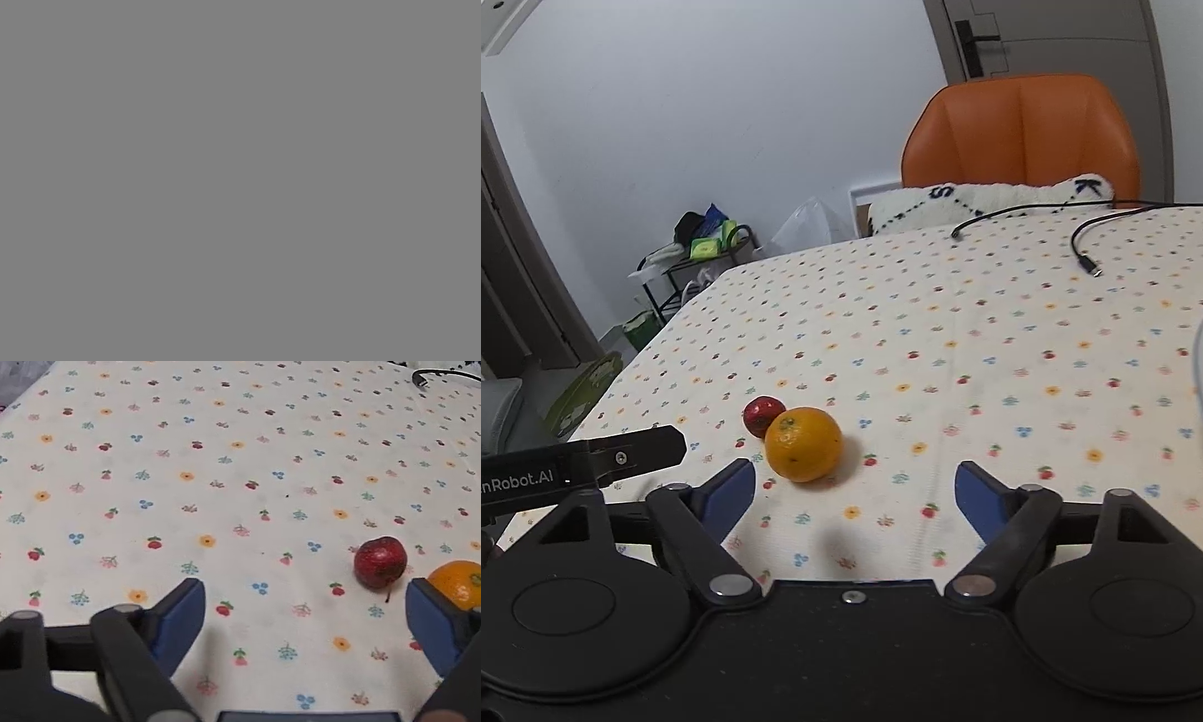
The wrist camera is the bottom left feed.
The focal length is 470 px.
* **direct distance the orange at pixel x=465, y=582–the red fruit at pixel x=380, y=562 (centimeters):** 4
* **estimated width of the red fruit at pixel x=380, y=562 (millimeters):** 25
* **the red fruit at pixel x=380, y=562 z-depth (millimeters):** 213
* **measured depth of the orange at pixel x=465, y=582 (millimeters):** 196
